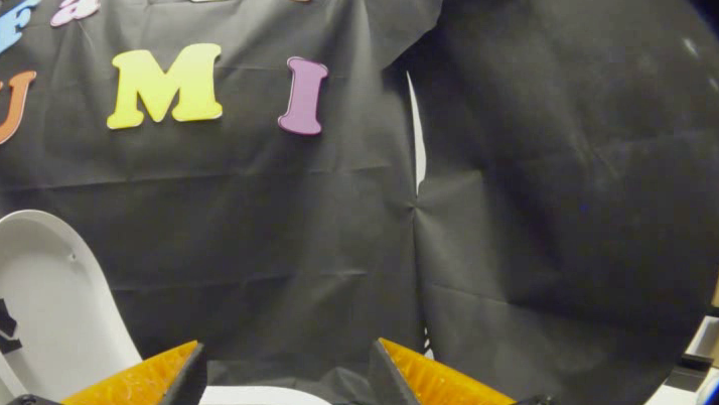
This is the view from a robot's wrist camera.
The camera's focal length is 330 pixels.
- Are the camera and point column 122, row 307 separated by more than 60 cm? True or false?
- True.
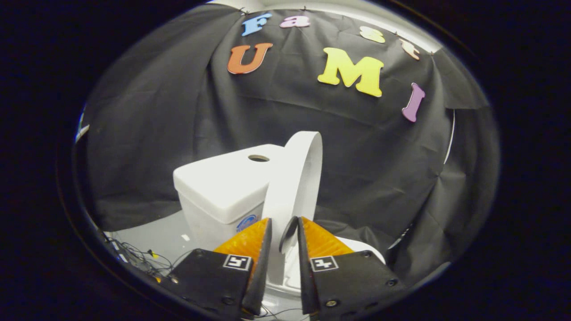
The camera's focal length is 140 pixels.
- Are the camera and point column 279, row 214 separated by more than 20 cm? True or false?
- False.
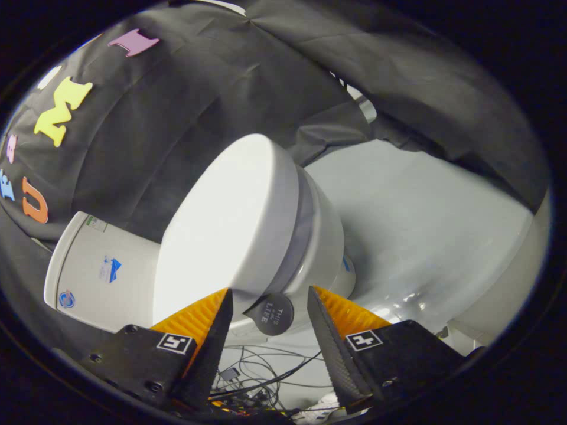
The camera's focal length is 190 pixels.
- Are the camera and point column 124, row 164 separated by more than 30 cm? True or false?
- True.
